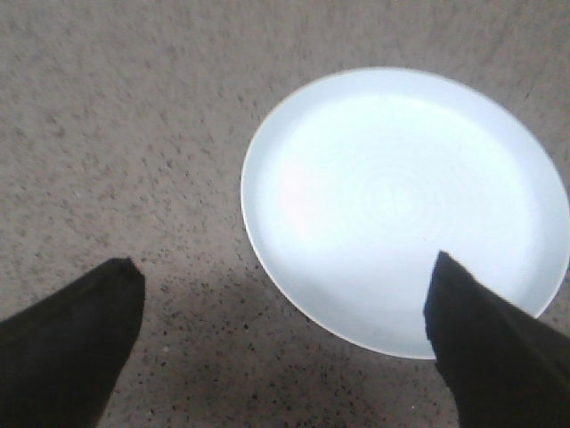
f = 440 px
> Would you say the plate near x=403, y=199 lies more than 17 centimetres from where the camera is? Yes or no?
yes
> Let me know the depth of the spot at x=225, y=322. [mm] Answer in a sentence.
The camera is separated from the spot at x=225, y=322 by 226 millimetres.
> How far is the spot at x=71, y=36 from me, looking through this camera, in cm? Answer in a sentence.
The range from the camera to the spot at x=71, y=36 is 31.7 centimetres.
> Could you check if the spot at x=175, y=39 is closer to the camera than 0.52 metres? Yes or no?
yes
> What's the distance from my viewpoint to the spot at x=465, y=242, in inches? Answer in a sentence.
The depth of the spot at x=465, y=242 is 9.9 inches.
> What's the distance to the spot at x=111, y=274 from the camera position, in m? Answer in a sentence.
The distance between the lens and the spot at x=111, y=274 is 0.094 metres.
